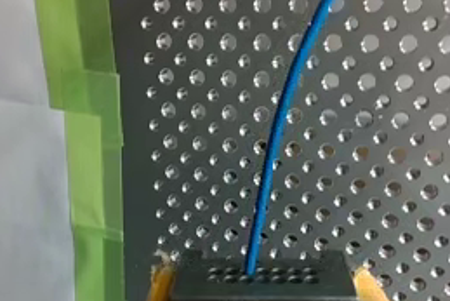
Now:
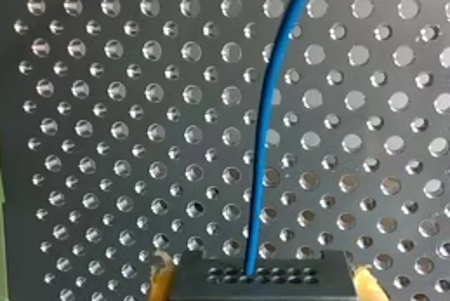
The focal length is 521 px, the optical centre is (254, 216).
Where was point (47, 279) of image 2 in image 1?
[158, 214]
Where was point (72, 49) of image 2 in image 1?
[189, 5]
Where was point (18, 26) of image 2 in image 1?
out of view
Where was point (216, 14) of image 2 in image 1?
out of view
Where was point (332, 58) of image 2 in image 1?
[430, 6]
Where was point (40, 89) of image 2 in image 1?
[159, 42]
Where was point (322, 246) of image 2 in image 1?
[411, 182]
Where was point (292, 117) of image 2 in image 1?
[389, 63]
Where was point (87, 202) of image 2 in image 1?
[196, 145]
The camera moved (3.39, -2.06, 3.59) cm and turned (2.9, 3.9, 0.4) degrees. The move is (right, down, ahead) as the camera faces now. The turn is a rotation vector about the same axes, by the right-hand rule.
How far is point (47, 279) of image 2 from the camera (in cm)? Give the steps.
Match in image 1: (158, 214)
Lens distortion: small
With the camera's turn undone = (158, 214) rotated by (-2.9, -3.9, -0.4) degrees = (121, 241)
Parallax in x = 121 - 47 = 74 px
Pixels from centre = 121 - 254 = -133 px
Depth = (focal length · move right - pixels from centre · move ahead) / parallax = (521 · 3.39 - (-133) · 3.59) / 74 = (1766.19 - (-477.47)) / 74 = 2243.66 / 74 = 30.3 cm
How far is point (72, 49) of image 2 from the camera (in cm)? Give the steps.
Match in image 1: (189, 5)
Lens distortion: small
With the camera's turn undone = (189, 5) rotated by (-2.9, -3.9, -0.4) degrees = (153, 34)
Parallax in x = 153 - 72 = 81 px
Pixels from centre = 153 - 254 = -101 px
Depth = (focal length · move right - pixels from centre · move ahead) / parallax = (521 · 3.39 - (-101) · 3.59) / 81 = (1766.19 - (-362.59)) / 81 = 2128.78 / 81 = 26.3 cm
